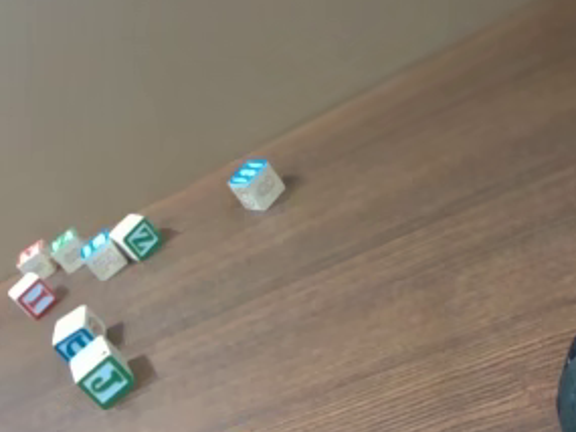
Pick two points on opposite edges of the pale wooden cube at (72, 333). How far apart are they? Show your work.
Real size ≈ 3.6 cm
Edges: (55, 346), (96, 317)
Size in the image = √((96 - 55)² + (346 - 317)²) = 50 px
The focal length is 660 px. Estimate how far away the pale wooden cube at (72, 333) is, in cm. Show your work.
Depth = focal length × real size / size in the image = 660 × 3.6 / 50 = 47.5 cm
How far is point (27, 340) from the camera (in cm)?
59.1
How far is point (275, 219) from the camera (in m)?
0.520
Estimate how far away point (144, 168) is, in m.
0.683
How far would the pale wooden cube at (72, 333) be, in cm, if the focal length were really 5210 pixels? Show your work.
Depth = focal length × real size / size in the image = 5210 × 3.6 / 50 = 375.1 cm
